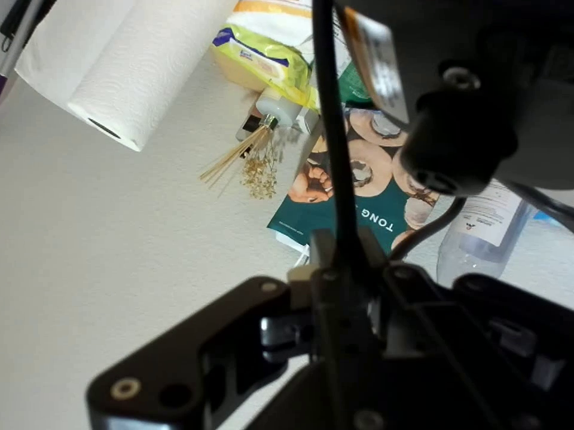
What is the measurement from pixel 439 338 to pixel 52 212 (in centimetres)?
106.1

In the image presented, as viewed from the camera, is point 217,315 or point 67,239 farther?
point 67,239

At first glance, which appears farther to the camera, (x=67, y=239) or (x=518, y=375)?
(x=67, y=239)

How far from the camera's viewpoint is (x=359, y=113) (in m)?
0.709

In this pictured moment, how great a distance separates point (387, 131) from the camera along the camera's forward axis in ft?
2.285

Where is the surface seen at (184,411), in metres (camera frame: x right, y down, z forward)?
(-0.020, 0.039, 0.086)

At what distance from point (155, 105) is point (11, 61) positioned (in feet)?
2.674

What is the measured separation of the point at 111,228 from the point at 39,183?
0.810 feet

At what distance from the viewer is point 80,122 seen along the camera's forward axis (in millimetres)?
1045

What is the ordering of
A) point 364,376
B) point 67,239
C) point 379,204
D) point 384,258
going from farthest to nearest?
1. point 67,239
2. point 379,204
3. point 384,258
4. point 364,376

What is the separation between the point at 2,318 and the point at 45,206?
0.264 meters

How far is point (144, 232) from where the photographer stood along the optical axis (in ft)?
3.007

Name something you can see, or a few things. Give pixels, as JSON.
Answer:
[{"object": "cable", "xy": [336, 150]}]

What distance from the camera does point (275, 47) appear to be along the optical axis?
637mm

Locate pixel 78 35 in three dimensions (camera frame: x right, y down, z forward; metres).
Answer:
(-0.266, -0.229, 0.546)

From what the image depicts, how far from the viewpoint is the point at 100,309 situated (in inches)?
34.97

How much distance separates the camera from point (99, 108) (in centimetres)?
51.9

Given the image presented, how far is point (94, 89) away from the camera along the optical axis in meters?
0.521
